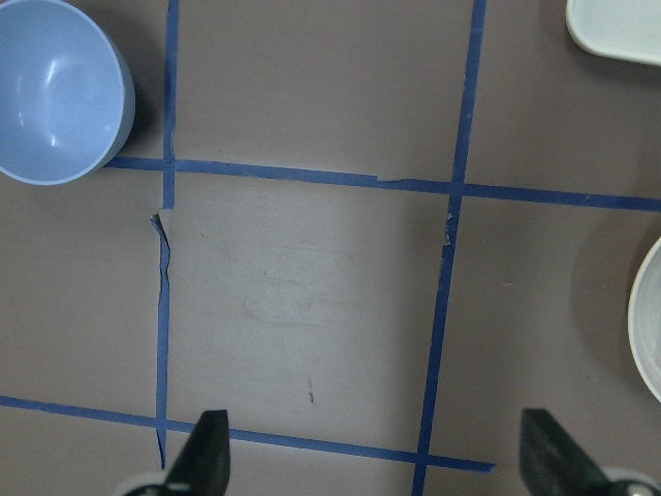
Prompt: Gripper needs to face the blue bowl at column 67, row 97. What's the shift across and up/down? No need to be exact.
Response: 24 centimetres to the left, 16 centimetres up

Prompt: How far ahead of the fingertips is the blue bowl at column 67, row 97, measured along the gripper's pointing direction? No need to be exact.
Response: 26 centimetres

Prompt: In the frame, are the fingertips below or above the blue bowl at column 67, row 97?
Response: below

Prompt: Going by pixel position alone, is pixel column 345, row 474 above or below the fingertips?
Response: below

